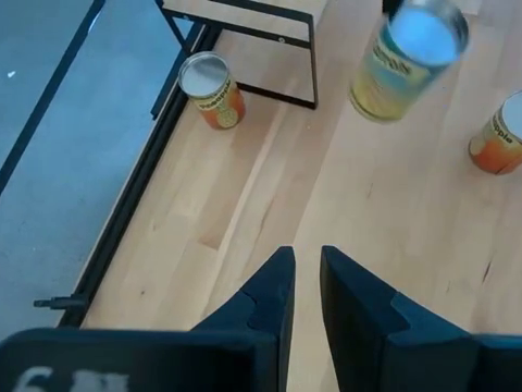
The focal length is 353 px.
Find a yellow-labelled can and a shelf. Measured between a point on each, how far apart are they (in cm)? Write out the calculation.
Yellow-labelled can: pixel (405, 59), depth ≈ 27.2 cm
Shelf: pixel (248, 23), depth ≈ 40.9 cm
Gap across the image ≈ 16.3 cm
Depth gap = 40.9 - 27.2 = 13.7 cm
Total distance = sqrt(gap across the image^2 + depth gap^2) = sqrt(16.3^2 + 13.7^2) = 21.3 cm
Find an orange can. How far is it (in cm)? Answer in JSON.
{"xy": [519, 131], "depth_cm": 37.6}
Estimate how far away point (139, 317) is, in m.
0.485
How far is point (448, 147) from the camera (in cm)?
48.1
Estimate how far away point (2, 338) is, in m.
1.391
